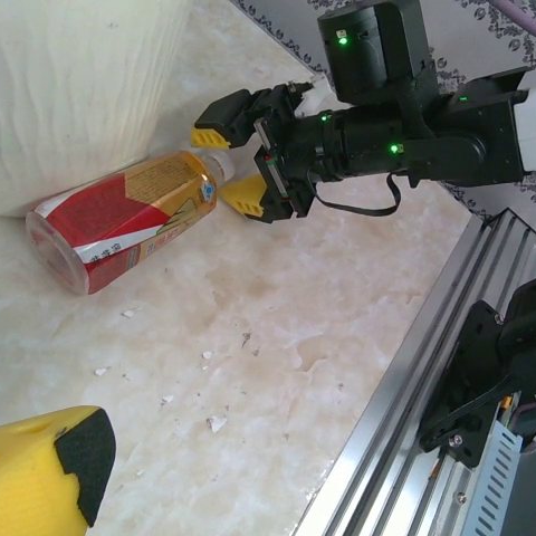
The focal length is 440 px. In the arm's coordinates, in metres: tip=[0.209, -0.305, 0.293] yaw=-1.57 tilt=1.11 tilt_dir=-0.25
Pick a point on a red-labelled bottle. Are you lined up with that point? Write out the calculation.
Red-labelled bottle: pixel (122, 223)
Spot straight below the gripper: (149, 522)
Offset right in the picture ≈ -0.071 m
Offset up in the picture ≈ 0.188 m
Picture right, in the arm's axes = (cos(yaw), sin(yaw)) = (cos(-1.57), sin(-1.57)) = (0.001, -1.000)
Picture up, in the arm's axes = (-sin(yaw), cos(yaw)) = (1.000, 0.001)
Move = offset right × picture right + offset up × picture up = -0.071 × (0.001, -1.000) + 0.188 × (1.000, 0.001) = (0.188, 0.071) m
New position = tip + move = (0.209, -0.305) + (0.188, 0.071) = (0.397, -0.234) m
Length of the move = √(0.188² + 0.071²) = 0.201 m
Lined up (within 0.02 m)? 0.201 ≥ 0.02, so no
